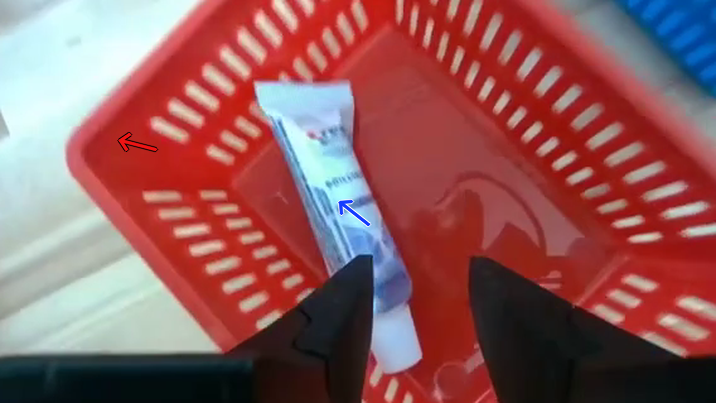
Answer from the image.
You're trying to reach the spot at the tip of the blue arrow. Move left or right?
left
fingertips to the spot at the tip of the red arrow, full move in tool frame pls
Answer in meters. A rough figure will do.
left: 0.08 m; up: 0.03 m; forward: 0.02 m
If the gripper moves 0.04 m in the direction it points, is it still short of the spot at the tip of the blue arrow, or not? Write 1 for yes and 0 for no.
0
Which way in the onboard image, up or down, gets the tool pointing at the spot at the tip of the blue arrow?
up
